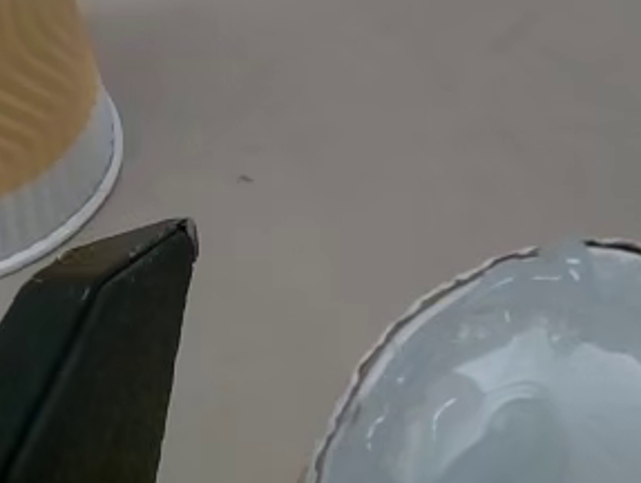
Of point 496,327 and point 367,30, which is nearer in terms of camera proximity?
point 496,327

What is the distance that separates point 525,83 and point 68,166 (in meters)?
0.111

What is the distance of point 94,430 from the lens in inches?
2.91

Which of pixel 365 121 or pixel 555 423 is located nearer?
pixel 555 423

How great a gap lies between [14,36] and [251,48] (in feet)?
0.241

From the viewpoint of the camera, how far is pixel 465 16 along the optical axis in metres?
0.233

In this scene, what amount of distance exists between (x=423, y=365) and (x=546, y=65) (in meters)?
0.166

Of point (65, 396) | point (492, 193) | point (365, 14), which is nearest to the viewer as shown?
point (65, 396)

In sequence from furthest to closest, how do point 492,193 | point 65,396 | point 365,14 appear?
point 365,14 > point 492,193 > point 65,396

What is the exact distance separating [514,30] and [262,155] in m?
0.081

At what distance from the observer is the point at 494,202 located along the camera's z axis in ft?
0.642

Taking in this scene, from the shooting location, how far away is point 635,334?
0.075 metres

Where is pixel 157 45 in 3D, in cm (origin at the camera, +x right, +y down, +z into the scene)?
(-3.9, -4.8, 21.9)

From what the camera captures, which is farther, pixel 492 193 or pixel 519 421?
pixel 492 193

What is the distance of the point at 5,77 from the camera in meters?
0.160

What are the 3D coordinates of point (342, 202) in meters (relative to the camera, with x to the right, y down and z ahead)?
(0.005, -0.009, 0.193)

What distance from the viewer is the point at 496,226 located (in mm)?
192

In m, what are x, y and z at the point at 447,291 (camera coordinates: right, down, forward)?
(0.012, 0.005, 0.082)

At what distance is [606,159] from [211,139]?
9.3 centimetres

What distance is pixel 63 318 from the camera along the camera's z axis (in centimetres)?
7.4

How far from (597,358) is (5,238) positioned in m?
0.135

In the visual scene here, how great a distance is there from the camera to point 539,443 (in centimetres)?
7.2

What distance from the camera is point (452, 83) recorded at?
21.8 centimetres
